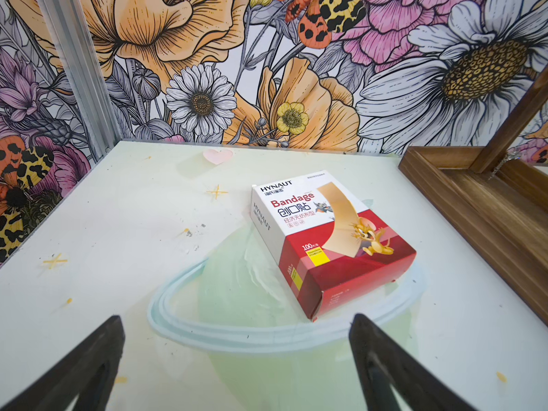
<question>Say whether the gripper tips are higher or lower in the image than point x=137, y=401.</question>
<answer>The gripper tips are higher in the image.</answer>
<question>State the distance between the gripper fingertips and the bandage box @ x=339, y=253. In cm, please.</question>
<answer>I estimate 13.5cm.</answer>
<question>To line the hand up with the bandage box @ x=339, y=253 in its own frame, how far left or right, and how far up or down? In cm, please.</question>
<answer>Move 8.6cm to the right and 4.1cm down.</answer>
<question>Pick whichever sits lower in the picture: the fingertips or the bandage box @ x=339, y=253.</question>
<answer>The fingertips are lower in the picture.</answer>
